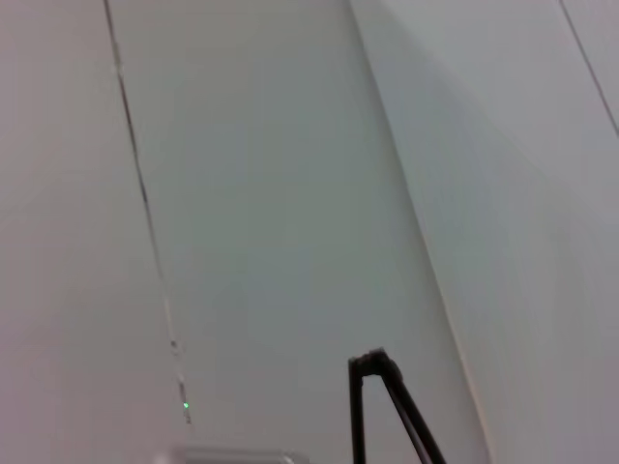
**Question:** What's the z-distance of the spot at pixel (216, 339) from the camera (cm)? Number only.
**Answer:** 76.1

**Question:** What's the z-distance of the spot at pixel (47, 48) from the camera (cm)? Number only.
**Answer:** 79.1

**Question:** What's the z-distance of the spot at pixel (90, 251) from the camera (cm)? Number only.
**Answer:** 74.9

**Question:** What's the z-distance of the spot at pixel (429, 64) from the camera (cm)? Number only.
**Answer:** 78.1

**Question:** What's the z-distance of the spot at pixel (565, 124) from the camera (cm)? Number only.
**Answer:** 57.4

**Question:** What's the z-distance of the spot at pixel (245, 119) from the camera (cm)? Number only.
**Answer:** 82.6

**Question:** How far is the spot at pixel (90, 251) located from the spot at pixel (429, 64) (cm)? Number only.
**Answer:** 50.4

**Question:** The spot at pixel (117, 118) — depth (cm)? Number only.
**Answer:** 78.9

